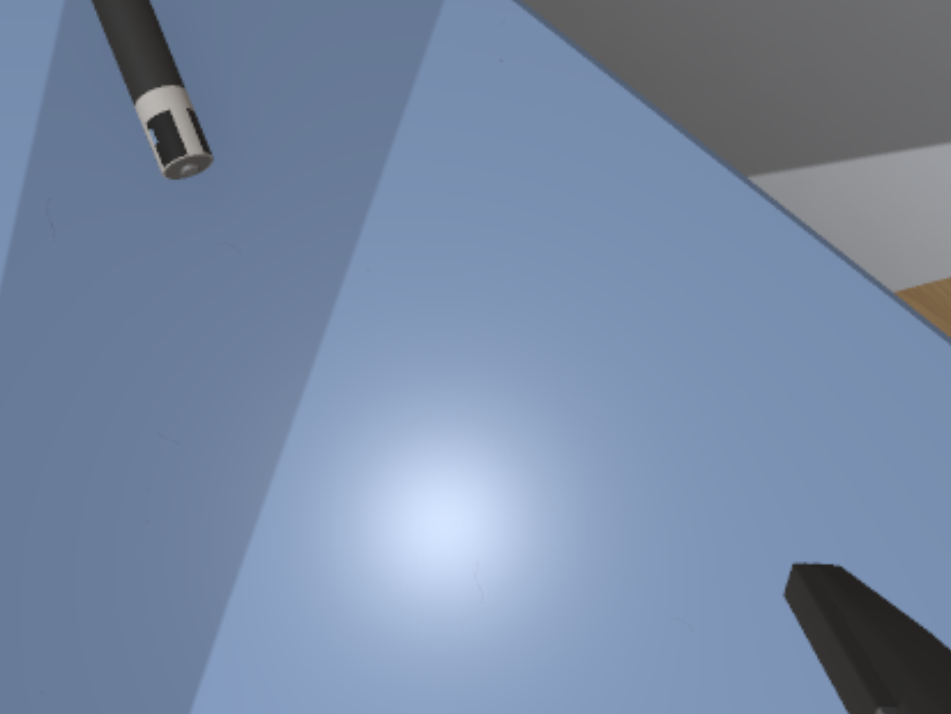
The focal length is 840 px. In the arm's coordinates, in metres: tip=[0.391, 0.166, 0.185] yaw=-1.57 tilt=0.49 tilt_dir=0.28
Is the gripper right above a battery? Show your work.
Battery: pixel (150, 77)
Going straight down, the gripper lands at: (457, 462)
Gap right in the picture ≈ -0.078 m
Gap up in the picture ≈ 0.101 m
Picture right, in the arm's axes = (cos(yaw), sin(yaw)) = (cos(-1.57), sin(-1.57)) = (0.001, -1.000)
Picture up, in the arm's axes = (-sin(yaw), cos(yaw)) = (1.000, 0.001)
Move = gap right × picture right + gap up × picture up = -0.078 × (0.001, -1.000) + 0.101 × (1.000, 0.001) = (0.101, 0.078) m
New position = tip + move = (0.391, 0.166) + (0.101, 0.078) = (0.492, 0.244) m
Length of the move = √(0.101² + 0.078²) = 0.128 m
Lined up (within 0.02 m)? 0.128 ≥ 0.02, so no
